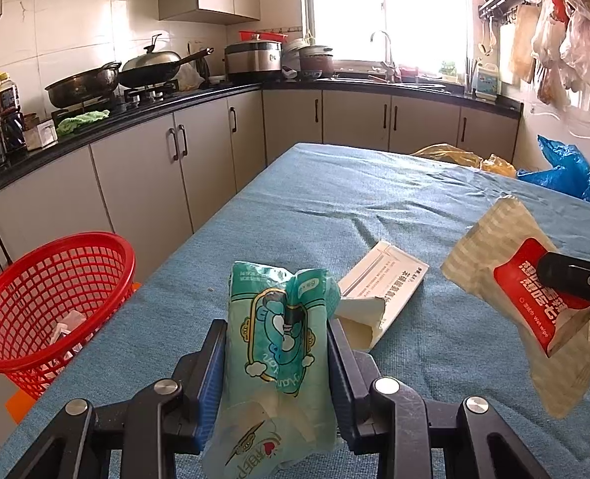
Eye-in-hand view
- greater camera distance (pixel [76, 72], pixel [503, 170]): pixel [76, 72]
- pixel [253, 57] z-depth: 148.7 centimeters
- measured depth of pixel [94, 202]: 76.3 centimeters
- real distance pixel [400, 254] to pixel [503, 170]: 80.3 centimeters
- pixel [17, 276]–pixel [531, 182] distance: 109.3 centimeters
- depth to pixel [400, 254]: 24.9 centimeters
